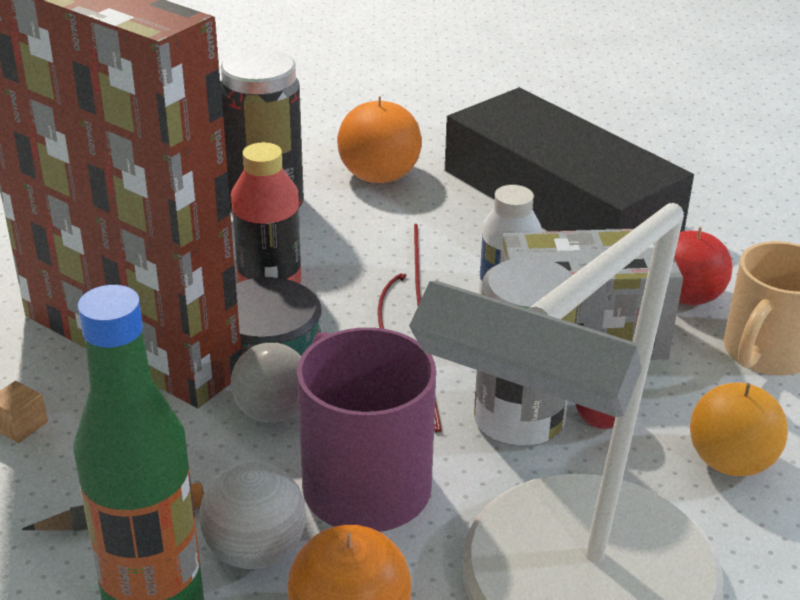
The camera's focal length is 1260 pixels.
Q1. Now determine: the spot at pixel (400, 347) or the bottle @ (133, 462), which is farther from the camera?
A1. The spot at pixel (400, 347)

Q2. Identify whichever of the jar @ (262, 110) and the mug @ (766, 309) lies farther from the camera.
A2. The jar

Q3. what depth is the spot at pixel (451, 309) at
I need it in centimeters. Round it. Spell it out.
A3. Fifty-one centimetres

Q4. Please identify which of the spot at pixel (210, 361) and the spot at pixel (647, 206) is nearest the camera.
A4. The spot at pixel (210, 361)

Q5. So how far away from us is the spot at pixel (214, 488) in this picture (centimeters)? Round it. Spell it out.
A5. Seventy-seven centimetres

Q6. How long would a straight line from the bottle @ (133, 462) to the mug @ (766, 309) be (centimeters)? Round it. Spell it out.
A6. Forty-eight centimetres

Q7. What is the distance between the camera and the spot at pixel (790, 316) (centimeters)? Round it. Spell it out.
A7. Ninety-two centimetres

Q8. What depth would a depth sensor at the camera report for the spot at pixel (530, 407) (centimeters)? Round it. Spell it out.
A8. Eighty-six centimetres

